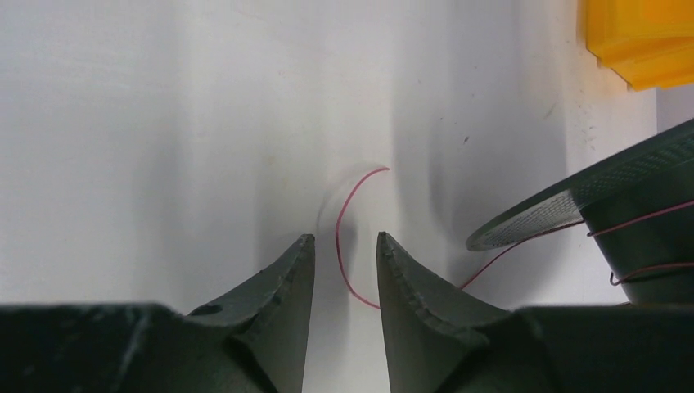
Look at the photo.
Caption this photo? A robot gripper's two black fingers reach toward a thin red wire on a pale surface.
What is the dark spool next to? The dark spool is next to the gripper, to the right of its fingers.
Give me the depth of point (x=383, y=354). 7.2 inches.
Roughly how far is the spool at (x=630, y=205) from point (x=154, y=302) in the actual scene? 7.7 inches.
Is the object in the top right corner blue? No, it's yellow.
